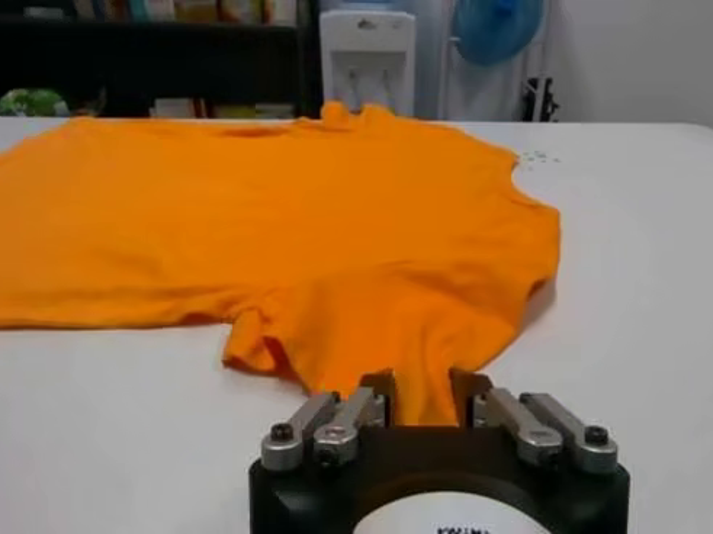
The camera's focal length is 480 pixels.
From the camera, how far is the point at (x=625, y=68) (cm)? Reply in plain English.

The camera is separated from the point at (x=625, y=68) by 179.1 cm.

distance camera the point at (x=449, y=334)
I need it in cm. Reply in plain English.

The point at (x=449, y=334) is at a depth of 24.9 cm.

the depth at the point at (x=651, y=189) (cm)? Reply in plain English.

Measured from the camera, the point at (x=651, y=189) is 43.0 cm away.

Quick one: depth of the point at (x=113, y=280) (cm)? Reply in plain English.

The image puts the point at (x=113, y=280) at a depth of 30.8 cm.

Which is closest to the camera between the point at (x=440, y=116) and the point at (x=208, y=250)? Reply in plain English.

Looking at the point at (x=440, y=116) and the point at (x=208, y=250), what sits nearer the lens is the point at (x=208, y=250).

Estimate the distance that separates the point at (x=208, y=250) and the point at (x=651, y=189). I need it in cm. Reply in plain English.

The point at (x=208, y=250) and the point at (x=651, y=189) sit about 40.0 cm from each other.

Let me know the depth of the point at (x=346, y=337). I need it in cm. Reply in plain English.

The point at (x=346, y=337) appears at a camera distance of 24.8 cm.

